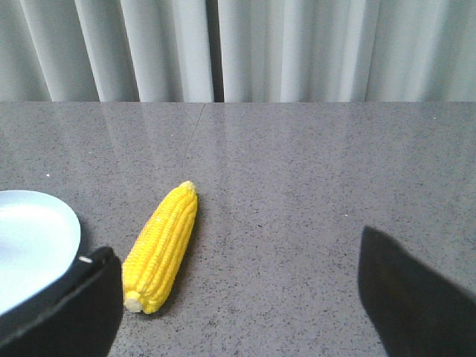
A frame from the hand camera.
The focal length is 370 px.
Prompt: Is it true that the part of the plate at [40, 230] is anywhere but the right half of the image?
Response: yes

Prompt: Does the right side of the frame lie nearer to the corn at [151, 265] than the left side does?
Response: no

